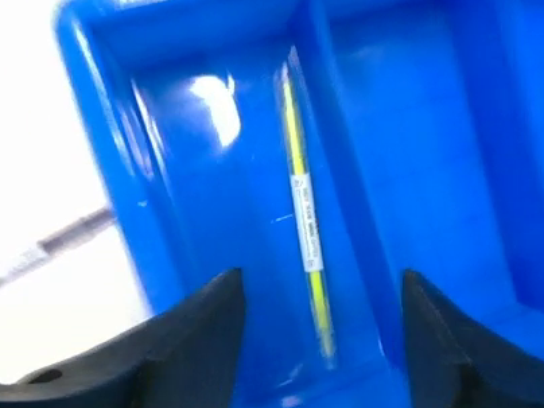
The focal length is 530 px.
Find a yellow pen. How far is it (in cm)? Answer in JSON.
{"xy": [295, 144], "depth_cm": 25.6}
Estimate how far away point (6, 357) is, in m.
0.240
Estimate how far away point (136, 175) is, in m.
0.172
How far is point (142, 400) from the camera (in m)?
0.079
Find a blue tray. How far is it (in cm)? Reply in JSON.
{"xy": [430, 37], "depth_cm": 26.8}
